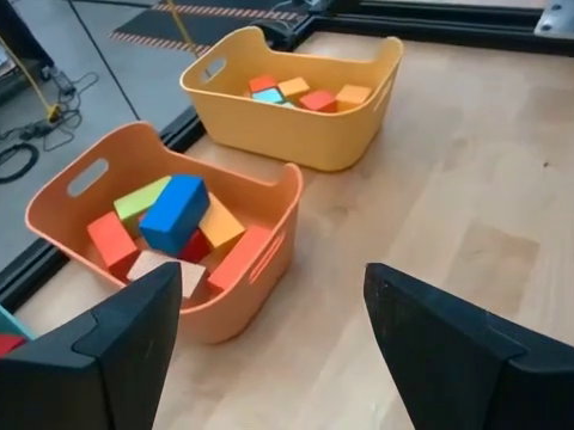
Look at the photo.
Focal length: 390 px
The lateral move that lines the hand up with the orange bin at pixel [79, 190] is 0.16 metres to the left.
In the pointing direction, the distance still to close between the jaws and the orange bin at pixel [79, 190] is 0.24 metres.
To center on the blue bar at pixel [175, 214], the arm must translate left.
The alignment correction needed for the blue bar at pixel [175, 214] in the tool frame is 0.06 metres to the left and 0.04 metres down.
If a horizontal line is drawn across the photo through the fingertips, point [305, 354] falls below it.
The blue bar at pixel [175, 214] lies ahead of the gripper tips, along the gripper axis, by 0.19 metres.
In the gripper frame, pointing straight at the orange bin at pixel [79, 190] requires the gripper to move down.
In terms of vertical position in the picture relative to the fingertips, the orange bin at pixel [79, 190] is further up.
